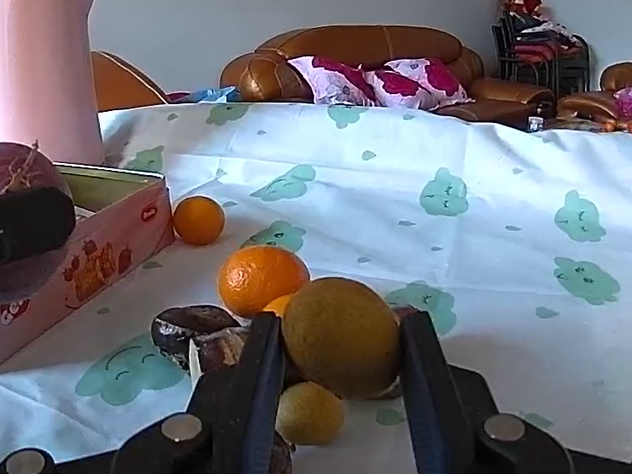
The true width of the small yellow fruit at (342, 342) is 2.5cm.
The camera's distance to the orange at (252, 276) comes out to 26.2cm.
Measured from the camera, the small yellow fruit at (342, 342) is 10.5cm away.
